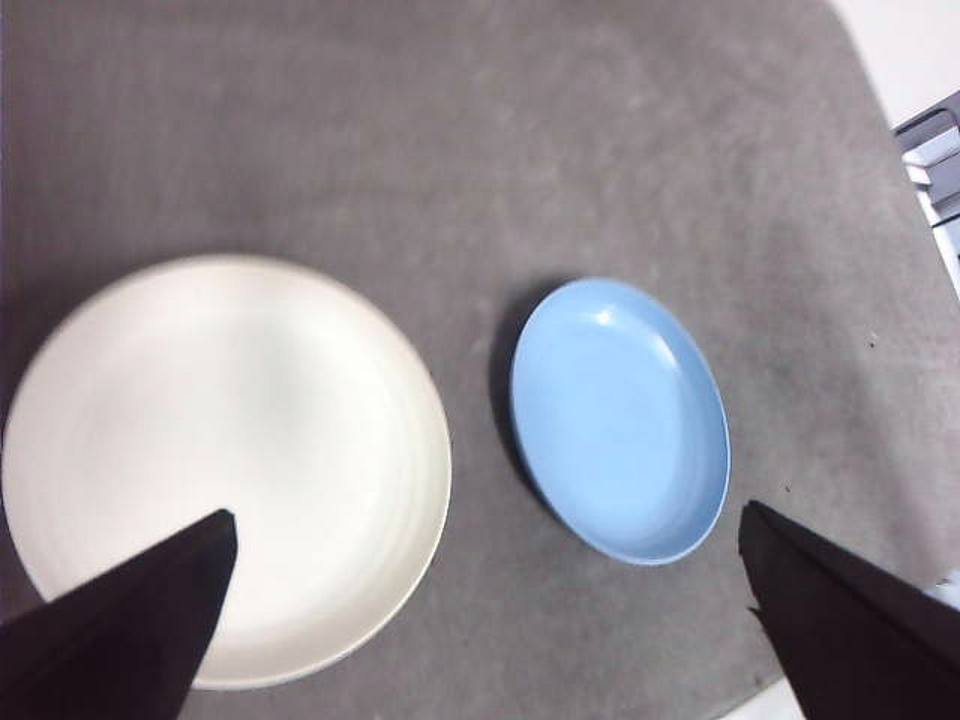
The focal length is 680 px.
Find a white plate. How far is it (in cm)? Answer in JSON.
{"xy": [225, 465], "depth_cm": 34.2}
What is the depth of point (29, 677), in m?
0.07
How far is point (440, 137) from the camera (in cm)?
49.0
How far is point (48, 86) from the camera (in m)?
0.35
